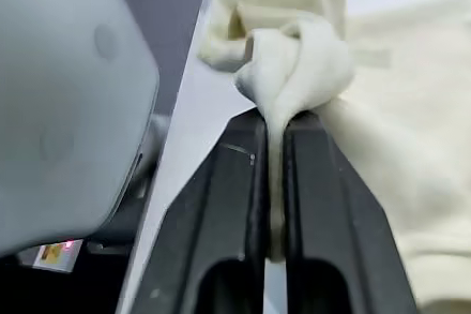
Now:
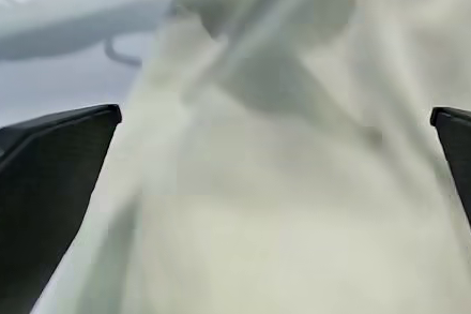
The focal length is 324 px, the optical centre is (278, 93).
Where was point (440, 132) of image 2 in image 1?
on the gripper
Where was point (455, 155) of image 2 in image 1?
on the gripper
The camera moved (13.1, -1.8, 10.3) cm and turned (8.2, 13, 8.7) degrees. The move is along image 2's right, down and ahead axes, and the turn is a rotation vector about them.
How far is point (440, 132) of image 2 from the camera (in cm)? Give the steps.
In image 1: it moves with the camera, so can't triangulate
Estimated depth ~ 9.2 cm
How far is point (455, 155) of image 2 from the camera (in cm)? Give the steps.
In image 1: it moves with the camera, so can't triangulate
Estimated depth ~ 8.6 cm
